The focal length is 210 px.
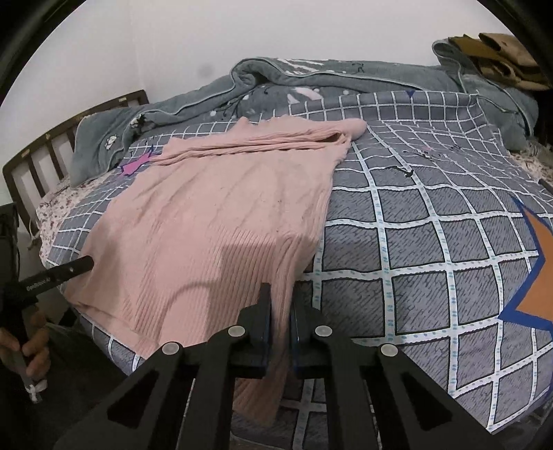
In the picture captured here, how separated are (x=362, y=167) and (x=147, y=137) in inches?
27.04

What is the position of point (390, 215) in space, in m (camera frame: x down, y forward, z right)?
(-0.014, 0.137, 0.078)

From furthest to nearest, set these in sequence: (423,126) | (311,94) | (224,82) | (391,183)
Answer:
(224,82) > (311,94) > (423,126) > (391,183)

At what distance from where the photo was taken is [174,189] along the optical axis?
22.4 cm

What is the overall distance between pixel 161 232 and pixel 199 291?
3.09 inches

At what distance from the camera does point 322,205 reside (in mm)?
152

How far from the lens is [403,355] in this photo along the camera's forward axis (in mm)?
59

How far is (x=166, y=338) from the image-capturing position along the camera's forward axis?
121mm

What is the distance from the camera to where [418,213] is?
13.1cm

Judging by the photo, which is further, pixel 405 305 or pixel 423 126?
pixel 423 126

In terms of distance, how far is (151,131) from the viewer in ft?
1.865

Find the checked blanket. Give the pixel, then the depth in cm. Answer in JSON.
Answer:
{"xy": [415, 242], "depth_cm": 11.7}

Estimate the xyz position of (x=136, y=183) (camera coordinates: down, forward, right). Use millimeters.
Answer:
(-87, 291, -242)

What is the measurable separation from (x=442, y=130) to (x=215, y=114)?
603mm

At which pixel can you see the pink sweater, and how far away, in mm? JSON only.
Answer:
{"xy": [221, 222], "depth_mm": 164}

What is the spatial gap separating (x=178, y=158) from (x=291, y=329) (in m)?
0.351

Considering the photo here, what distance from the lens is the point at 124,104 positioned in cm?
79.8

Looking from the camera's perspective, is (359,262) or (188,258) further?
(188,258)

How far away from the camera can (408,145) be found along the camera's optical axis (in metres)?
0.246
